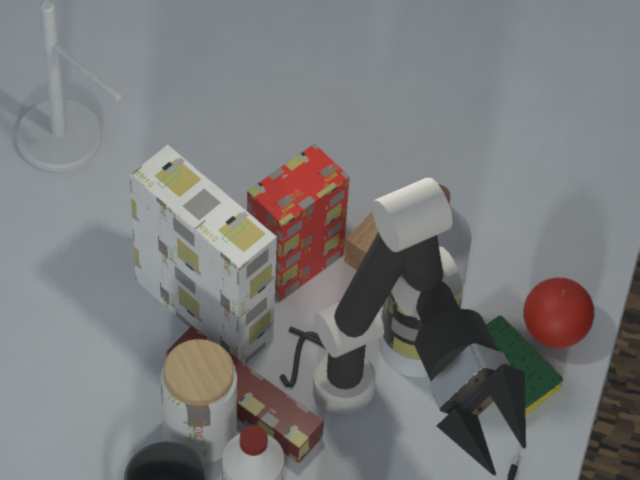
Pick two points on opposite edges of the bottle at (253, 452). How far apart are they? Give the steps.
Actual size ≈ 6.3 cm
Edge pixels: (223, 452), (282, 452)
Apparent size = 282 − 223 = 59 px
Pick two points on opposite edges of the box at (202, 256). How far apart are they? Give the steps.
Actual size ≈ 21.5 cm
Edge pixels: (131, 196), (273, 316)
Apparent size = √((273 − 131)² + (316 − 196)²) = 186 px
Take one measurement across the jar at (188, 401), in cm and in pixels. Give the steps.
Actual size ≈ 8.1 cm
Edge pixels: (162, 401), (236, 401)
Apparent size = 236 − 162 = 74 px
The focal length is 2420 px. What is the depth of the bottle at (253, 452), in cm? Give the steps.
Distance from the camera = focal length × actual size / apparent size = 2420 × 6.3 / 59 = 258.4 cm
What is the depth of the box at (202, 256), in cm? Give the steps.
Distance from the camera = focal length × actual size / apparent size = 2420 × 21.5 / 186 = 279.7 cm
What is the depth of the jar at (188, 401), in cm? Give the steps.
Distance from the camera = focal length × actual size / apparent size = 2420 × 8.1 / 74 = 264.9 cm
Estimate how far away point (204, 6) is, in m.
3.073
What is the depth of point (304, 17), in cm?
306.9
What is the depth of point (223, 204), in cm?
264.3
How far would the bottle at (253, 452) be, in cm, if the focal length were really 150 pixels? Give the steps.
Distance from the camera = focal length × actual size / apparent size = 150 × 6.3 / 59 = 16.0 cm
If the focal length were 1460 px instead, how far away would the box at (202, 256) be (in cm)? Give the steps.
Distance from the camera = focal length × actual size / apparent size = 1460 × 21.5 / 186 = 168.8 cm
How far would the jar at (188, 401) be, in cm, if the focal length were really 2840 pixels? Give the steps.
Distance from the camera = focal length × actual size / apparent size = 2840 × 8.1 / 74 = 310.9 cm
